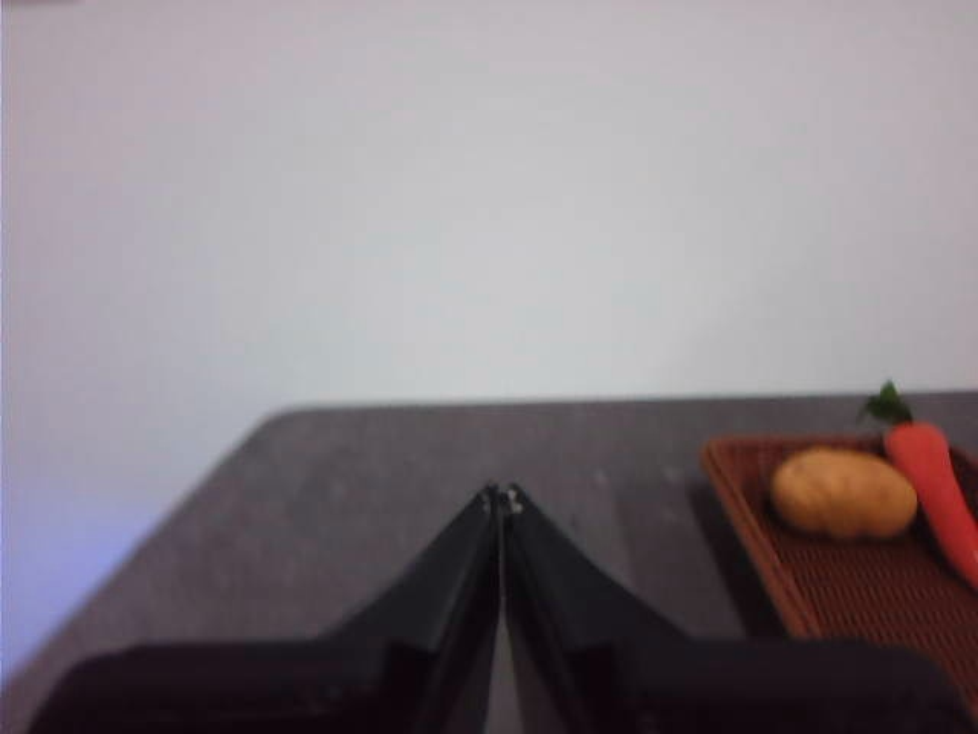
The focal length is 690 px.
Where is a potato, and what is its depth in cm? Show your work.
Pixel: (841, 493)
Edges: (836, 537), (853, 451)
Apparent size = √((853 − 836)² + (537 − 451)²) = 88 px
Physical size ≈ 6.1 cm
Distance from the camera = focal length × physical size / apparent size = 690 × 6.1 / 88 = 47.8 cm
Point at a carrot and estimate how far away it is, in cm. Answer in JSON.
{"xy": [919, 450], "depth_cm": 49.8}
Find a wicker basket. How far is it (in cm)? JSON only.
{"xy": [891, 592], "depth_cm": 43.9}
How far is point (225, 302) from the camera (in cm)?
76.7
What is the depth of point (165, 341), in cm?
78.1
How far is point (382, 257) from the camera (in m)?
0.754
